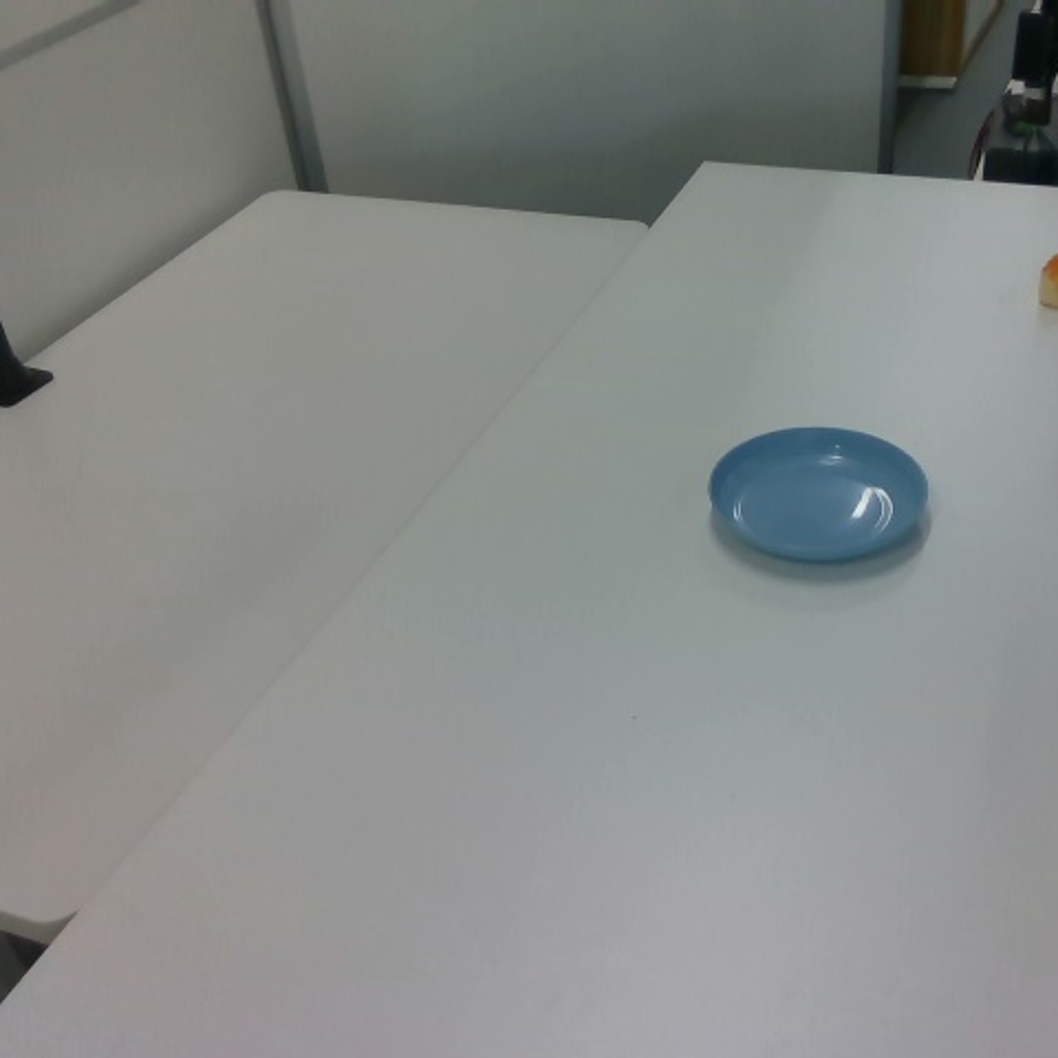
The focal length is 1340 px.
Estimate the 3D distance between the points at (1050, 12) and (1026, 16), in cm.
2.5
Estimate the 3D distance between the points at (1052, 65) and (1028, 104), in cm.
3.9
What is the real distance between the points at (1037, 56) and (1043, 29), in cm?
2.2
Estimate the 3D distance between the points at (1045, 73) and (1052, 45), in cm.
3.3
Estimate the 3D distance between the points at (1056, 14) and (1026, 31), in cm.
3.3
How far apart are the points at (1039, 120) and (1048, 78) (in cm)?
3.8
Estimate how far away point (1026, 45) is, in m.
1.17
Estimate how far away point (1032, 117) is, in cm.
121.3
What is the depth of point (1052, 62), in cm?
118.5
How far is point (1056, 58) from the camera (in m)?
1.18
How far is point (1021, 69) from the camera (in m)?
1.19
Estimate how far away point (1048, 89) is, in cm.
119.7
